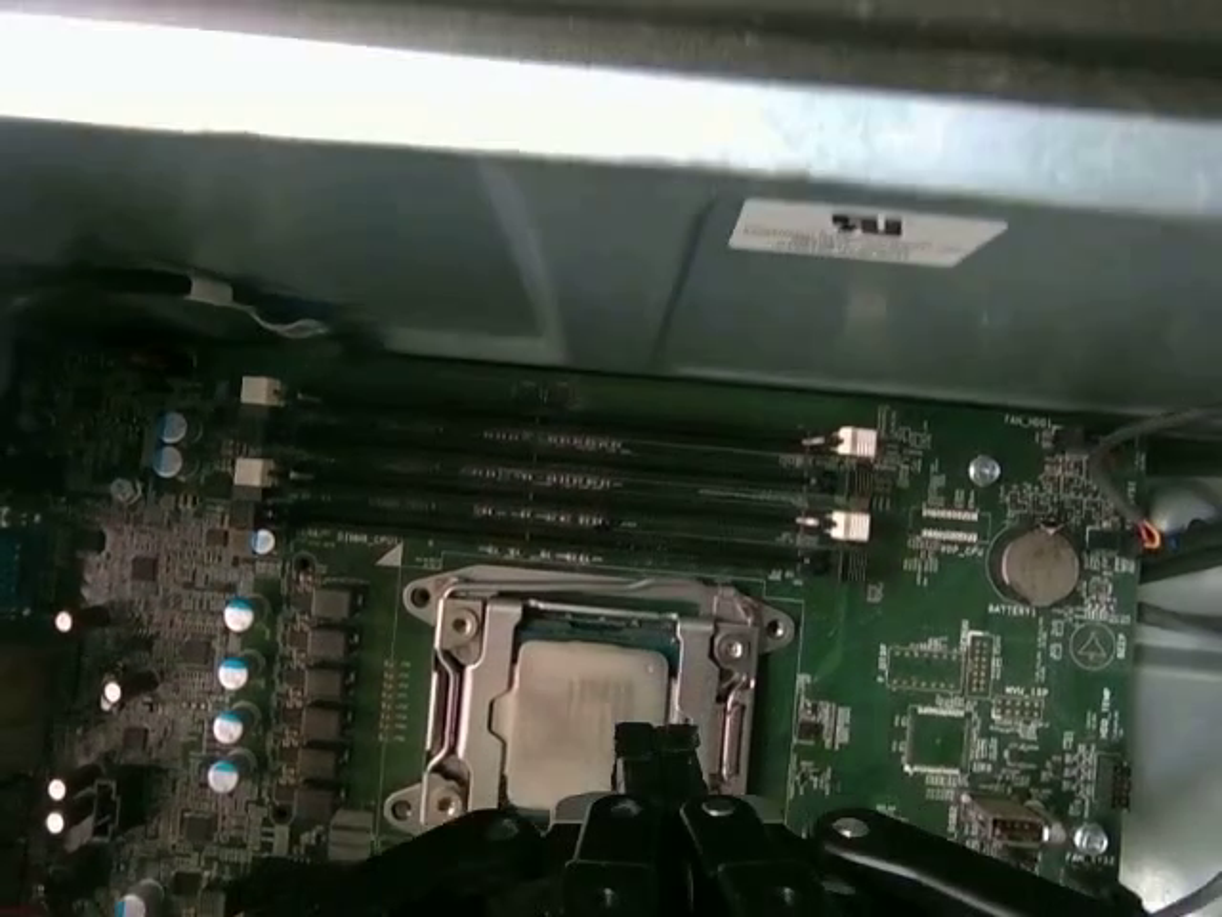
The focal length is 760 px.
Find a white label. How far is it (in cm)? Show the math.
Pixel: (783, 228)
Edges: (737, 222), (982, 244)
Size in the image = sqrt((982 - 737)**2 + (244 - 222)**2) = 246 px
Physical size ~ 3.0 cm
Depth = focal length * physical size / size in the image = 760 * 3.0 / 246 = 9.3 cm
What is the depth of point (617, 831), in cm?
10.6
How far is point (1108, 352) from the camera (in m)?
0.135
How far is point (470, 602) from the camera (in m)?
0.195
